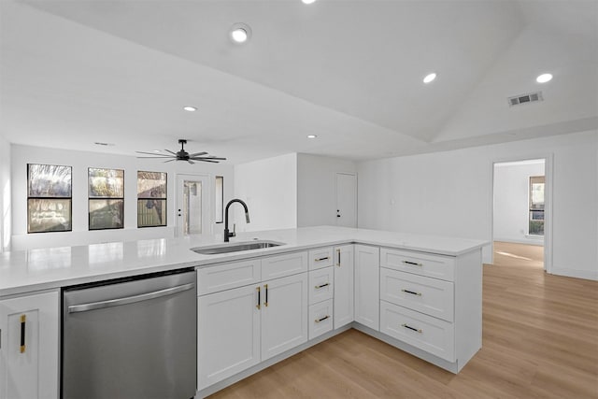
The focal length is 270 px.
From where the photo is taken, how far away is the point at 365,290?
2414 millimetres

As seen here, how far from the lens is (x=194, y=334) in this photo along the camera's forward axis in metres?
1.59

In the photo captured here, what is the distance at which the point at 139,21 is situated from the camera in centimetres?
184

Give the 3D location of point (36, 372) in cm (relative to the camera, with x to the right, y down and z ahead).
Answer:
(-113, 74, 117)

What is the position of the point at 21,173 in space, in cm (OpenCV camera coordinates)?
(-540, -51, 527)

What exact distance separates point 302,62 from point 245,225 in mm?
6079

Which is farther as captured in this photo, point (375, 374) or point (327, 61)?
point (327, 61)

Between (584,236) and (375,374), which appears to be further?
(584,236)

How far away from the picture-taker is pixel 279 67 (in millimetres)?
2521

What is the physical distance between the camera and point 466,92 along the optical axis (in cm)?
402

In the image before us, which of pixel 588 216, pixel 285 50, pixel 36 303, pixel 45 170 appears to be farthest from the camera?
pixel 45 170

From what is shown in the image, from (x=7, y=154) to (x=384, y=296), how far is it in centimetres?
668

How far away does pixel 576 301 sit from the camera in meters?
3.30

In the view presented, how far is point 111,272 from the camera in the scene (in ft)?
4.37

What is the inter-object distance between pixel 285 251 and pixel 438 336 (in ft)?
4.13

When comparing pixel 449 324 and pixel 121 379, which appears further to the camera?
pixel 449 324

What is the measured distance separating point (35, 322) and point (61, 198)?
236 inches

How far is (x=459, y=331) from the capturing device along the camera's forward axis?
6.30 ft

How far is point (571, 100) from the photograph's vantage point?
139 inches

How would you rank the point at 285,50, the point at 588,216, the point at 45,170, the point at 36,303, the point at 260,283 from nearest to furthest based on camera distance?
the point at 36,303 → the point at 260,283 → the point at 285,50 → the point at 588,216 → the point at 45,170

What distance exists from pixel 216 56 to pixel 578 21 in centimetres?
367

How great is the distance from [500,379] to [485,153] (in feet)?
15.0

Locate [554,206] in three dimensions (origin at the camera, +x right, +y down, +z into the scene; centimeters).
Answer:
(429, 11, 455)
